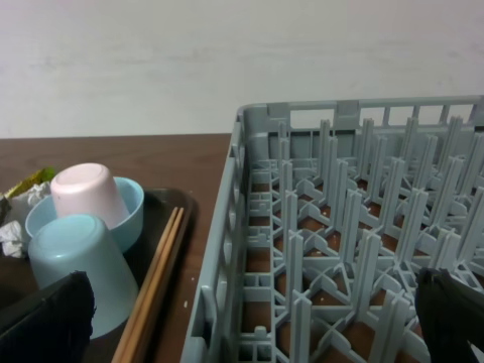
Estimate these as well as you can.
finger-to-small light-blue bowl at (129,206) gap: 31 centimetres
